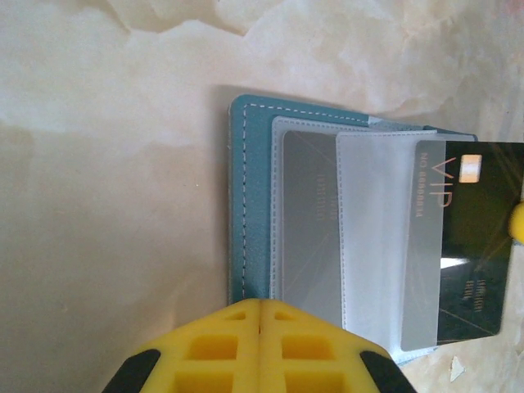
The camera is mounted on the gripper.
Query: Is the card holder at (250, 205) within 2 cm of the gripper's line of approach? (Y/N)
Result: N.
Query: What's the camera depth reading for the card holder at (250, 205)?
Result: 9.0 cm.
